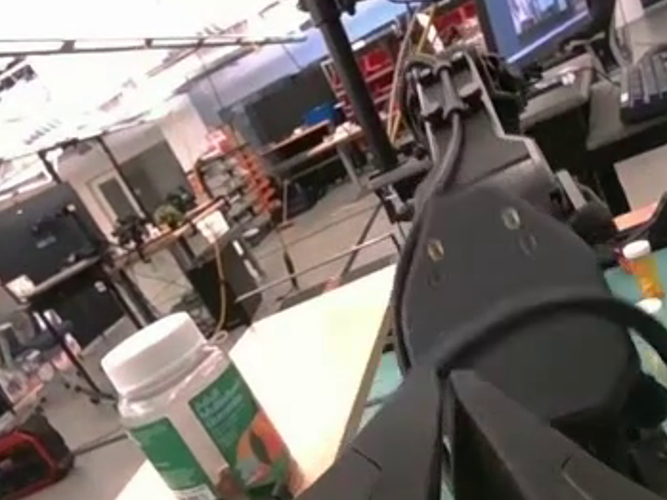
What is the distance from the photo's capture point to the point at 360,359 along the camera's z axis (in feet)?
1.71

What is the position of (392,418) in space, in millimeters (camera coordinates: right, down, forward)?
(8, 23, 82)

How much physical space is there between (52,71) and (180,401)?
14.639 feet

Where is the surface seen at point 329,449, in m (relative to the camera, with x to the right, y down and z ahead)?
(-0.002, 0.134, 0.410)

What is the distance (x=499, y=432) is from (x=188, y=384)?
0.29 meters

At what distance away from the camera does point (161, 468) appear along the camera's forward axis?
0.36 m

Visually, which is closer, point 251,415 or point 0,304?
point 251,415

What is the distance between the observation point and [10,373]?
3.69 meters

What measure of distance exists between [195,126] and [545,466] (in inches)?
184.86

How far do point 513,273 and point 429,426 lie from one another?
0.11 metres

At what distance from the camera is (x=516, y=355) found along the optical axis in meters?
0.17

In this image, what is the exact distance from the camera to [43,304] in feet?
12.31

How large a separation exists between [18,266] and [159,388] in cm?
377.7

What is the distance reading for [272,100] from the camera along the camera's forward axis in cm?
458.0

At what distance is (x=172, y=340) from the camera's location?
351mm

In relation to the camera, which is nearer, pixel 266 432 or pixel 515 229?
pixel 515 229

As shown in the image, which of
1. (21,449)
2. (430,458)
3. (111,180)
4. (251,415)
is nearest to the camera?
(430,458)

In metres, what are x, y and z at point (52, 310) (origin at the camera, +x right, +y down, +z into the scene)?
(-1.637, 0.359, 3.761)

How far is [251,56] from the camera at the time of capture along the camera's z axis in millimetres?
4653

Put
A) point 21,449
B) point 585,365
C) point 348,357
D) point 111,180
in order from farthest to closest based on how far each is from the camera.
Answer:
point 111,180, point 21,449, point 348,357, point 585,365

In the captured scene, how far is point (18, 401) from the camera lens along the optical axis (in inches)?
145.09

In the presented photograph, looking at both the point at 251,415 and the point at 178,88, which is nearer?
the point at 251,415

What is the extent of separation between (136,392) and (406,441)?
0.982ft
